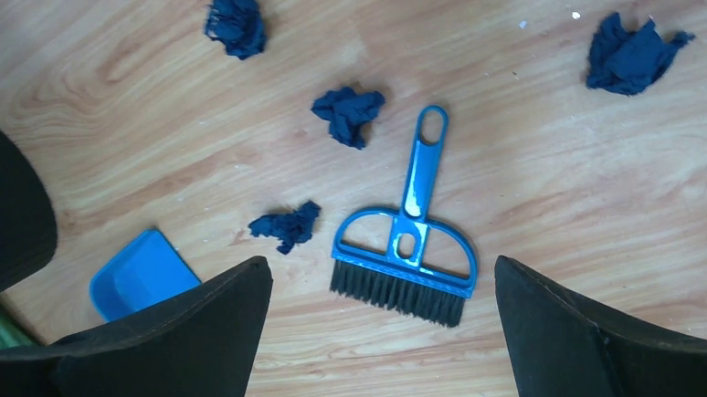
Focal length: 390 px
Q: If each half of the frame held a separate inventory, which half's inventory, right or left, would be missing the blue dustpan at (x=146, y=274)?
A: right
Q: Turned upside down, would this picture show the blue dustpan on the gripper's left?
A: no
